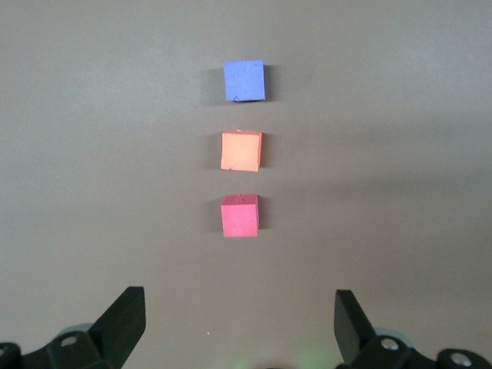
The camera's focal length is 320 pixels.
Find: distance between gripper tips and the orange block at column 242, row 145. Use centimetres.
38.7
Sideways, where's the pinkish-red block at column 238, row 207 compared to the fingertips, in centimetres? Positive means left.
+2.8
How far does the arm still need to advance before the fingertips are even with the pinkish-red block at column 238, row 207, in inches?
15.4
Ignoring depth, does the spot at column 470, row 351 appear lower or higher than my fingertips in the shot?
lower
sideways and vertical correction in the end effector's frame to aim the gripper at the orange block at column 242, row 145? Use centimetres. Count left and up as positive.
+2.0, +9.6
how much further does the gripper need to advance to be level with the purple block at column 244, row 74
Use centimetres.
35.5
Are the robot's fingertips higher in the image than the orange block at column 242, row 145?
no
